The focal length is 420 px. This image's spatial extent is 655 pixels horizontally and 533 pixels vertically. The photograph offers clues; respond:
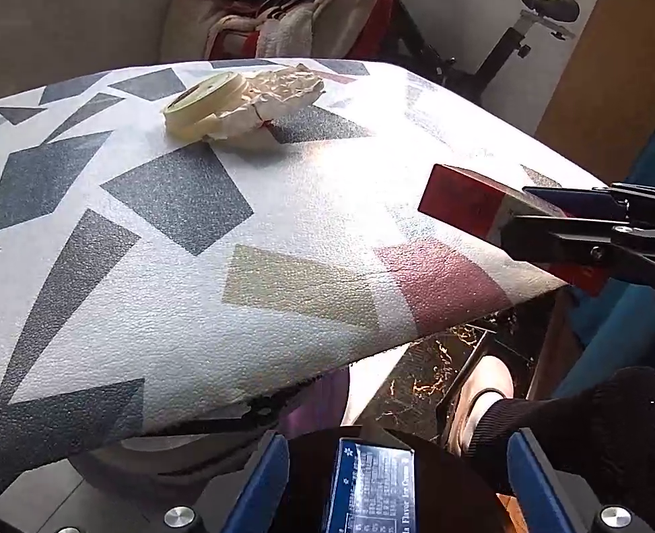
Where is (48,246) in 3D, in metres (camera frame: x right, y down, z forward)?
(-0.186, -0.021, 0.229)

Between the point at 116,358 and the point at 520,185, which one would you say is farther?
the point at 520,185

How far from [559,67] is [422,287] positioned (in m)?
1.365

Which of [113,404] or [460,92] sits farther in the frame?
[460,92]

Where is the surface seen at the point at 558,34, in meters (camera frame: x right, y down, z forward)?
(0.717, -0.817, 1.077)

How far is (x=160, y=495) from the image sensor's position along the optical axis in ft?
1.358

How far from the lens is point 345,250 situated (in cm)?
26.6

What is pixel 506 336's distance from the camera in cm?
94.8

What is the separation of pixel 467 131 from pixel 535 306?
73.5cm

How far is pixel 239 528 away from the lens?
0.248 ft

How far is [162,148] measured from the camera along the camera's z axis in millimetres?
341

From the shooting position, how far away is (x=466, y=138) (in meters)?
0.483

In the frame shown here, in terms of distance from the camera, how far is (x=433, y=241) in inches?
11.44

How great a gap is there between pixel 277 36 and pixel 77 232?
921mm

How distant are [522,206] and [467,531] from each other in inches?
12.57

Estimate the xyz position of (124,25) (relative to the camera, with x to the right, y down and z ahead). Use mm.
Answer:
(-654, -762, 1019)

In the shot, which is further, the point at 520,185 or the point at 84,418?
the point at 520,185

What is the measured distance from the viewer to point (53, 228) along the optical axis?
9.53 inches

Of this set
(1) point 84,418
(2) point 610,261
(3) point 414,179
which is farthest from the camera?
(3) point 414,179

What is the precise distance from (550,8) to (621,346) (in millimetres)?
1119

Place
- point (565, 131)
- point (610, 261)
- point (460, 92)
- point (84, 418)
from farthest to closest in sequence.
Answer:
point (460, 92)
point (565, 131)
point (84, 418)
point (610, 261)

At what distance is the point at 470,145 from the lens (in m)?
0.465

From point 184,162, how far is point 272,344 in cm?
19.9
